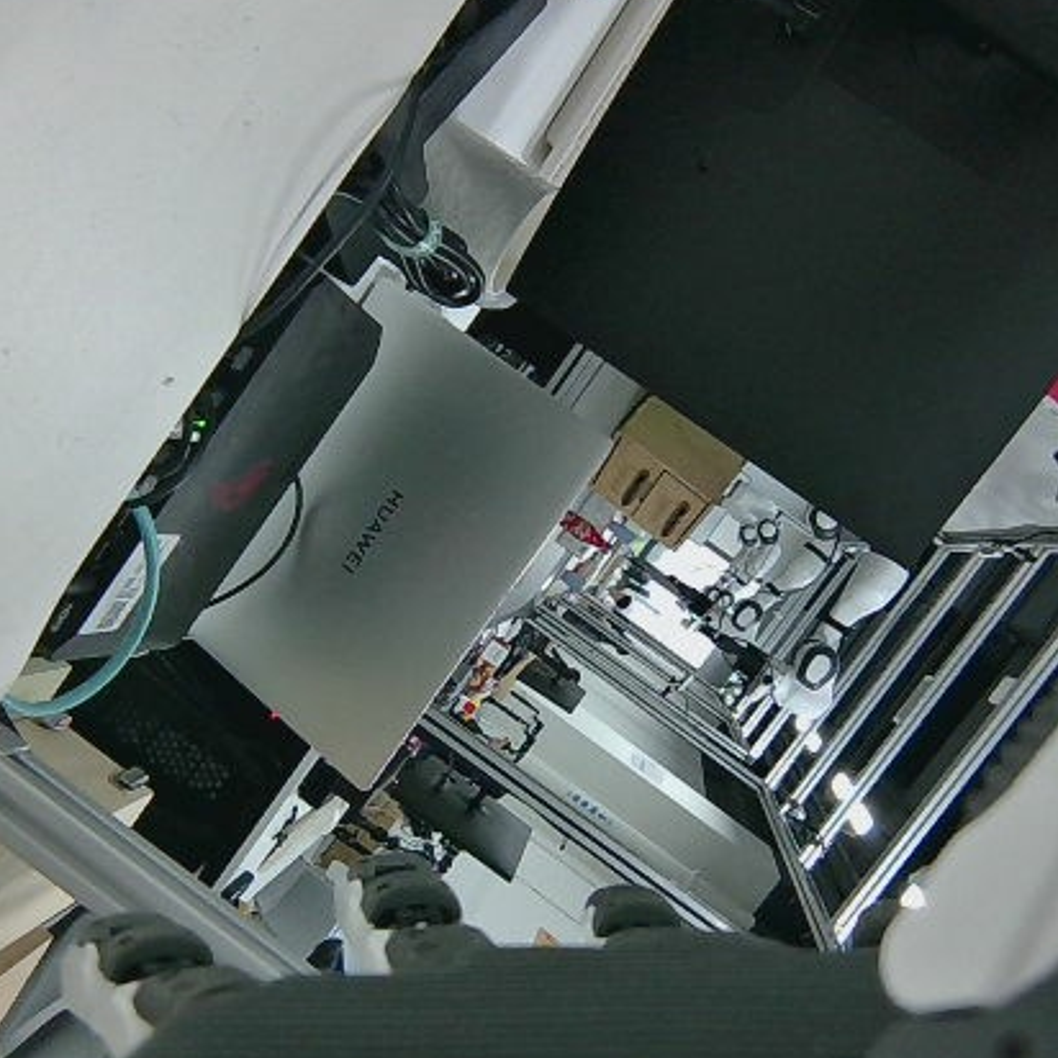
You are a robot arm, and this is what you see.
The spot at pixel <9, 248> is 0 cm above the table.
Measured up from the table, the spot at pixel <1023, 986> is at 26 cm.
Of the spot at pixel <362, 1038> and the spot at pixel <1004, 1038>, the spot at pixel <1004, 1038> is higher.
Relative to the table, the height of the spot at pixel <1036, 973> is 26 cm.
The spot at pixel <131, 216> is 0 cm above the table.
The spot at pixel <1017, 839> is 25 cm above the table.
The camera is 22 cm above the table.
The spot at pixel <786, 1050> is 25 cm above the table.
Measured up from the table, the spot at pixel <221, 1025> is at 21 cm.
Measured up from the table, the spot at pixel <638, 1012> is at 24 cm.
